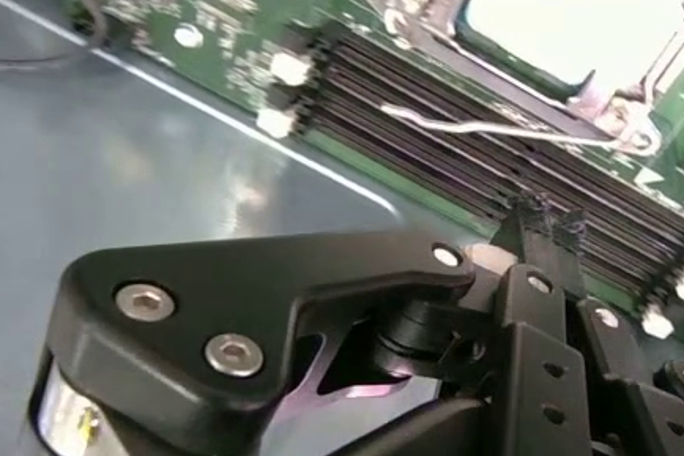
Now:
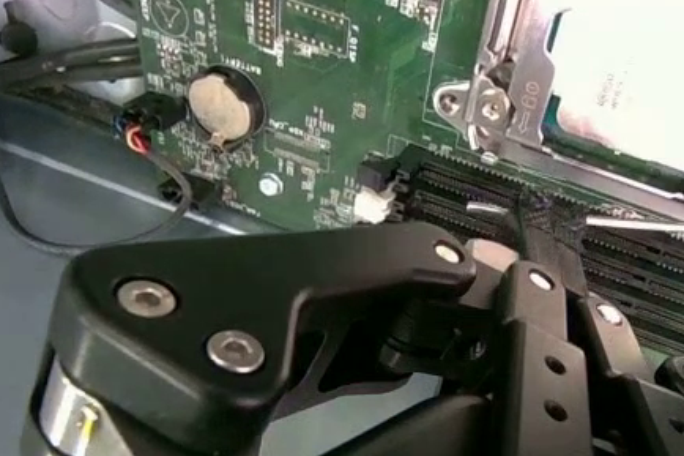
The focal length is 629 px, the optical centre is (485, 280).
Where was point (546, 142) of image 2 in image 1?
[454, 38]
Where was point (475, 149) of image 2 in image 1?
[391, 33]
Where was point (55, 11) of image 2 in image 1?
out of view
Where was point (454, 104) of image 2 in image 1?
out of view
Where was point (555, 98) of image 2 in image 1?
out of view
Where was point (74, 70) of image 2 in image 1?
out of view
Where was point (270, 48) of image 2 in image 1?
out of view
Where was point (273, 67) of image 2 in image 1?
out of view
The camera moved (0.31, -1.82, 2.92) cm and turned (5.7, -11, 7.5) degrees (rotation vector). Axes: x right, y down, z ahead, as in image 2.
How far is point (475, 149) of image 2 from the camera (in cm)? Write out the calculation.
Match in image 1: (391, 33)
Lens distortion: small
With the camera's turn undone = (391, 33) rotated by (-5.7, 11, -7.5) degrees = (487, 111)
Parallax in y = 111 - 149 = -38 px
Pixels from centre = 111 - 280 = -169 px
Depth = (focal length × move down - pixels from centre × move ahead) / parallax = (629 × (-1.82) - (-169) × 2.92) / (-38) = (-1144.78 - (-493.48)) / (-38) = -651.3 / (-38) = 17.1 cm
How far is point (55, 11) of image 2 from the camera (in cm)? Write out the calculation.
Match in image 1: out of view, so can't triangulate
Depth by eye ≈ 20.6 cm
